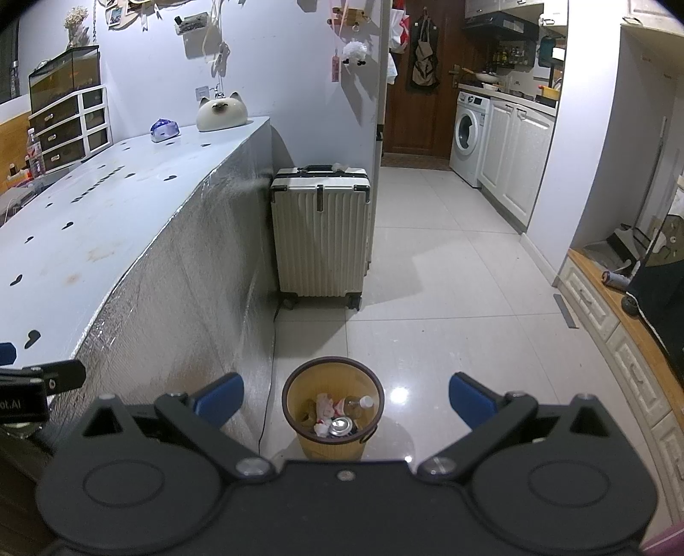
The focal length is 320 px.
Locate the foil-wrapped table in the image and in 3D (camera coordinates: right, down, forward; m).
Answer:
(179, 274), at (-0.243, -0.032, 0.411)

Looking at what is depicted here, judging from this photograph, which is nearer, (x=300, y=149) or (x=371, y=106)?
(x=371, y=106)

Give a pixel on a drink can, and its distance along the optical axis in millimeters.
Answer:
(342, 426), 782 millimeters

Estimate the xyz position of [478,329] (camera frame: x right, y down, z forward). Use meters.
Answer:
(0.546, 0.140, 1.267)

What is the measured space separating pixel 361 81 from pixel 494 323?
1127mm

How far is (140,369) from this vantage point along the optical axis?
29.8cm

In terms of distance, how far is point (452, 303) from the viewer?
54.78 inches

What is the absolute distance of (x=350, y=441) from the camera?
2.142 ft

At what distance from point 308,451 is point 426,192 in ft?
7.05

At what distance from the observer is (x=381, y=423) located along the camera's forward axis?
0.95 m

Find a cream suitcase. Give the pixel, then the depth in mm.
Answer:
[322, 240], 1132 mm

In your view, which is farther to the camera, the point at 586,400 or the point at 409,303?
the point at 409,303

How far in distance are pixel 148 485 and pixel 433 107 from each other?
11.284 ft

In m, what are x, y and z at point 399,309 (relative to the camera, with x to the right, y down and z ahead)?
(0.214, 0.052, 1.355)

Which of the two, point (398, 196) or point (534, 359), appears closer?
point (534, 359)

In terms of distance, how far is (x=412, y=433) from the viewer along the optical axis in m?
0.92

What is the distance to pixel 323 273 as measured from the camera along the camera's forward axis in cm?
123.0

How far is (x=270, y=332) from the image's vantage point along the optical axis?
1.08 m

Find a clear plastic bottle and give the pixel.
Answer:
[356,404]

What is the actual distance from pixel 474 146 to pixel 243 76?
2114mm

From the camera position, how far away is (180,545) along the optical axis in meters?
0.03

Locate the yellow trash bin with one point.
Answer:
(333,406)
